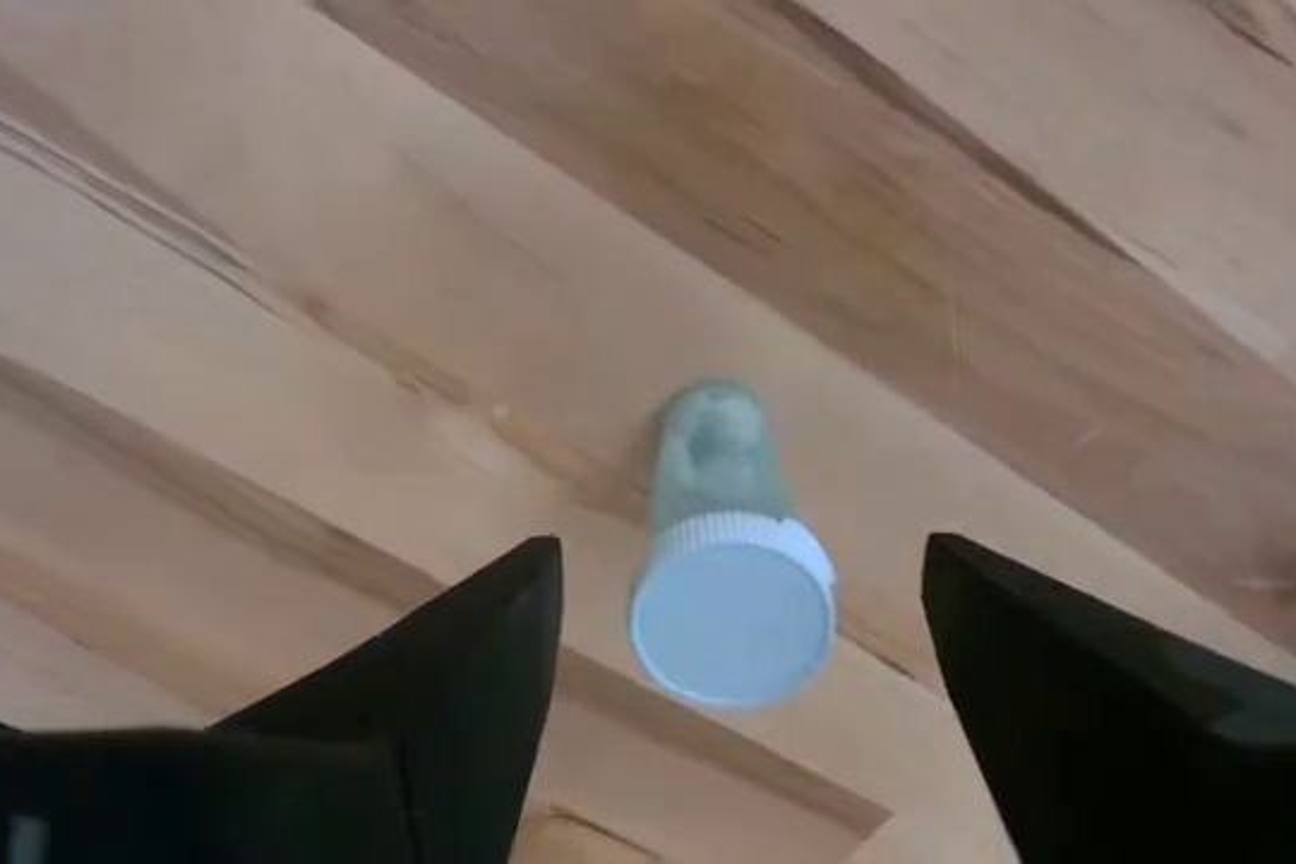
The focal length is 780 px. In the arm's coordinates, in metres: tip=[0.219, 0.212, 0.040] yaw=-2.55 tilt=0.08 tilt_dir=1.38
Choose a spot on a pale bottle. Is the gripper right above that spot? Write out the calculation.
Pale bottle: at (721, 558)
Going straight down, the gripper lands at: (753, 561)
Gap right in the image ≈ -0.005 m
Gap up in the image ≈ 0.007 m
Image right, in the arm's axes = (cos(yaw), sin(yaw)) = (cos(-2.55), sin(-2.55)) = (-0.830, -0.558)
Image up, in the arm's axes = (-sin(yaw), cos(yaw)) = (0.558, -0.830)
Move = gap right × image right + gap up × image up = -0.005 × (-0.830, -0.558) + 0.007 × (0.558, -0.830) = (0.008, -0.003) m
Target = tip + move = (0.219, 0.212) + (0.008, -0.003) = (0.227, 0.209) m
Distance to move = √(0.008² + (-0.003)²) = 0.009 m
Lined up (within 0.02 m)? 0.009 < 0.02, so yes
